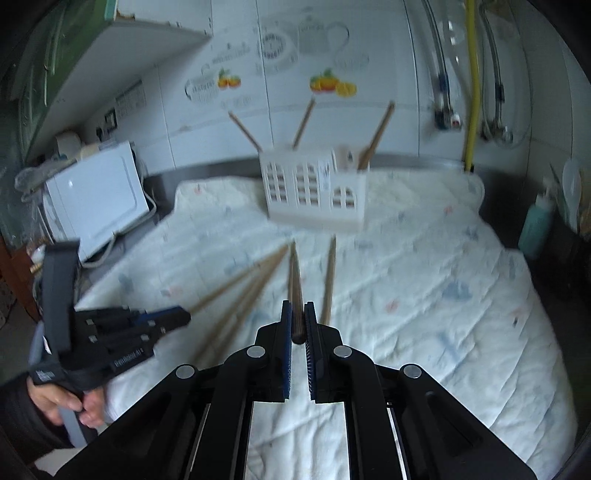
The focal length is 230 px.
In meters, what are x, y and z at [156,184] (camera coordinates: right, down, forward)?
(-0.454, -0.221, 0.629)

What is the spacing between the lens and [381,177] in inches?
16.96

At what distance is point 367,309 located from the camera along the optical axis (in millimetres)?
239

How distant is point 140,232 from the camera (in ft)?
1.849

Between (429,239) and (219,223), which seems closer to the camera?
(429,239)

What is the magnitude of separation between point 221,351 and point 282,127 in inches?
18.14

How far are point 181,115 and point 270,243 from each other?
0.465 metres

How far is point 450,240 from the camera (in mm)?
327

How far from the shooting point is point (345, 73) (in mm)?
354

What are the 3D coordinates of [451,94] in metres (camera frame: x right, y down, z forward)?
(0.329, -0.329, 0.304)

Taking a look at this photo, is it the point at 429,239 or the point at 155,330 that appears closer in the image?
the point at 155,330

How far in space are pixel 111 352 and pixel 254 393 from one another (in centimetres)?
12.9

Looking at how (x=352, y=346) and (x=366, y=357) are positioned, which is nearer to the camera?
(x=366, y=357)

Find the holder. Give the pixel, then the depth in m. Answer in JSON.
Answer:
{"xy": [314, 192], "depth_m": 0.371}

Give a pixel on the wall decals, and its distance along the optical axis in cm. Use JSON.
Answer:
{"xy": [329, 83], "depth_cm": 37.7}

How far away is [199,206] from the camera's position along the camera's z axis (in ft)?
1.857

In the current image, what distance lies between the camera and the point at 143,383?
0.171 m

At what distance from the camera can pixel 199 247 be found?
1.278ft

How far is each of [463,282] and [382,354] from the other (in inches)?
6.41
